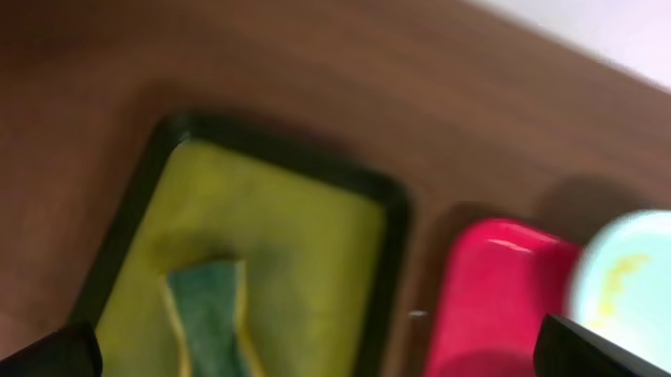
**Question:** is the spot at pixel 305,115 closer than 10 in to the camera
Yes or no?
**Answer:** No.

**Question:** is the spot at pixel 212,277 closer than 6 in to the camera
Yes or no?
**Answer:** No.

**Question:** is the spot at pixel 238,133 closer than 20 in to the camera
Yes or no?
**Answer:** Yes.

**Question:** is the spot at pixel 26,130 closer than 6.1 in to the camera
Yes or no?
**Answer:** No.

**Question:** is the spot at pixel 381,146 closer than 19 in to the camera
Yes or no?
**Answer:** Yes.

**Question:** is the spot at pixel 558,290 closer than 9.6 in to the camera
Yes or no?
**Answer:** No.

